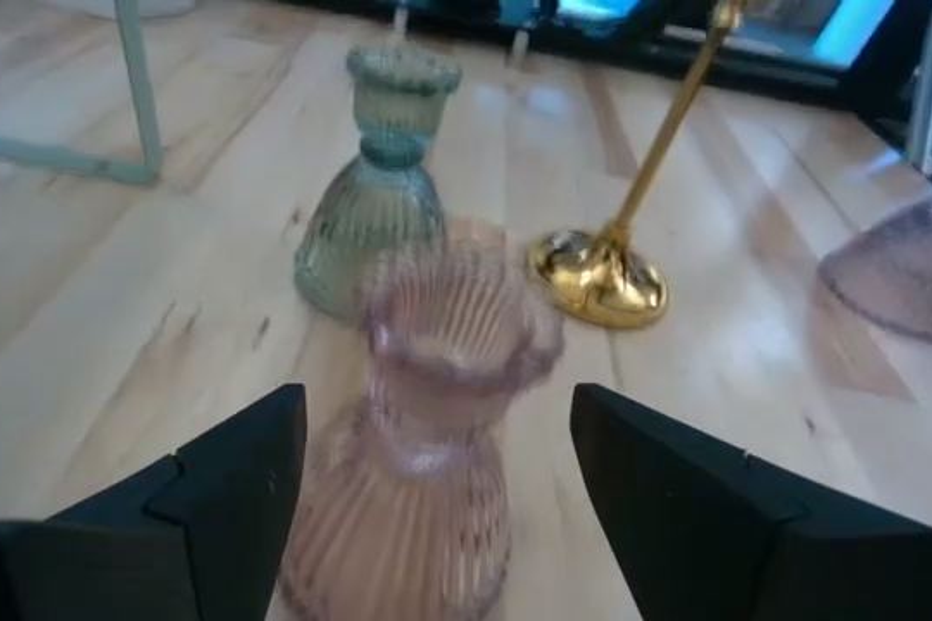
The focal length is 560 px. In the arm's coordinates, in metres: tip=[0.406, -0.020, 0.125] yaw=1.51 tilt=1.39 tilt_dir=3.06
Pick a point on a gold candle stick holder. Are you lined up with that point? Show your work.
Gold candle stick holder: at (604, 285)
Going straight down, the gripper lands at: (401, 601)
Error right in the image: about 0.090 m
Error up in the image: about 0.140 m
Image right, in the arm's axes = (cos(yaw), sin(yaw)) = (cos(1.51), sin(1.51)) = (0.061, 0.998)
Image up, in the arm's axes = (-sin(yaw), cos(yaw)) = (-0.998, 0.061)
Move = error right * image right + error up * image up = 0.090 * (0.061, 0.998) + 0.140 * (-0.998, 0.061) = (-0.134, 0.098) m
Target = tip + move = (0.406, -0.020) + (-0.134, 0.098) = (0.272, 0.078) m
Length of the move = sqrt((-0.134)^2 + 0.098^2) = 0.166 m
Lined up (within 0.02 m)? 0.166 >= 0.02, so no
